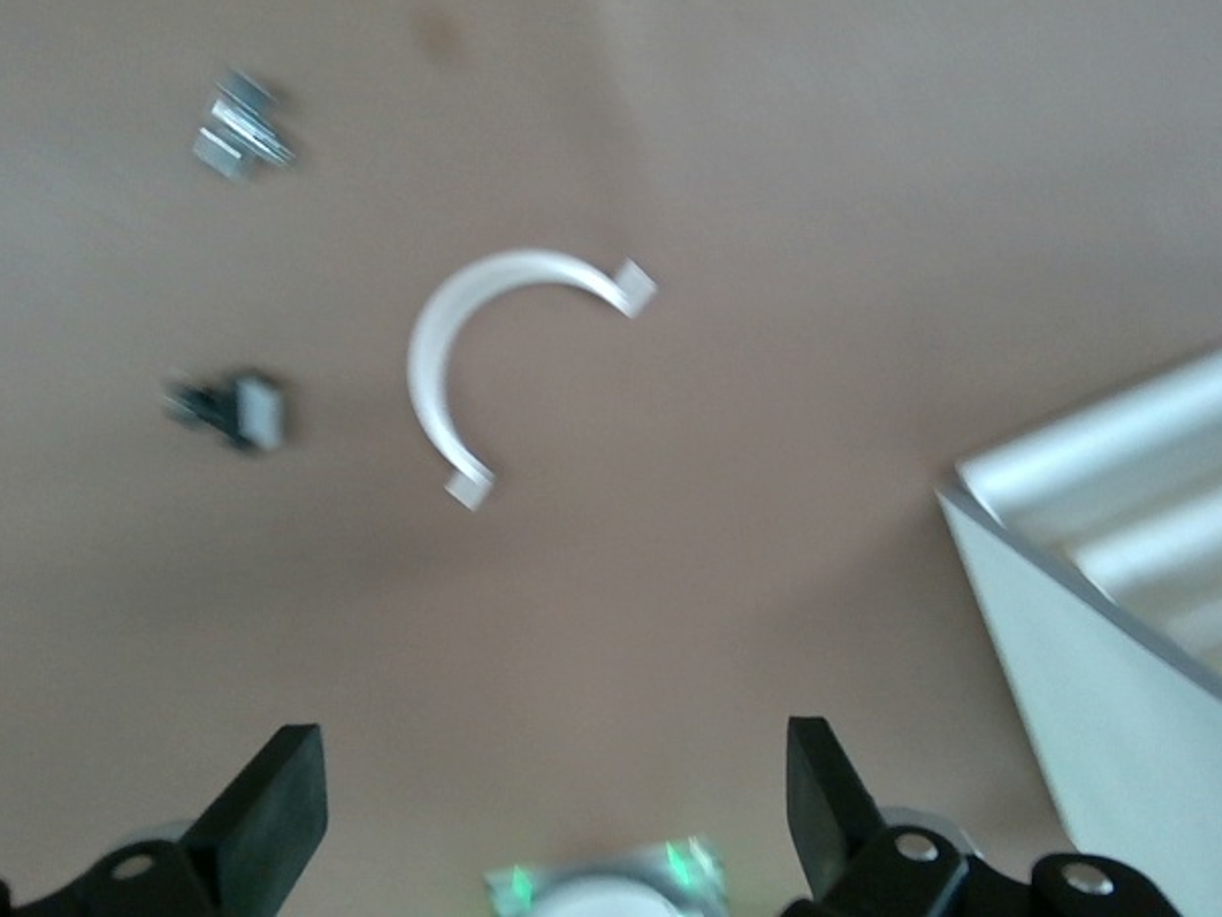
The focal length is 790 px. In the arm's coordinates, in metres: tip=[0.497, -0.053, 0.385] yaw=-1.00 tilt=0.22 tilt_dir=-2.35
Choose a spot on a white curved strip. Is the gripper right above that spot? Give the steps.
White curved strip: pixel (488, 278)
Where the gripper would land: (563, 359)
Gap right in the picture ≈ -0.048 m
Gap up in the picture ≈ 0.057 m
Picture right, in the arm's axes = (cos(yaw), sin(yaw)) = (cos(-1.00), sin(-1.00)) = (0.540, -0.841)
Picture up, in the arm's axes = (-sin(yaw), cos(yaw)) = (0.841, 0.540)
Move = gap right × picture right + gap up × picture up = -0.048 × (0.540, -0.841) + 0.057 × (0.841, 0.540) = (0.022, 0.071) m
New position = tip + move = (0.497, -0.053) + (0.022, 0.071) = (0.519, 0.018) m
Length of the move = √(0.022² + 0.071²) = 0.074 m
Lined up (within 0.02 m)? 0.074 ≥ 0.02, so no
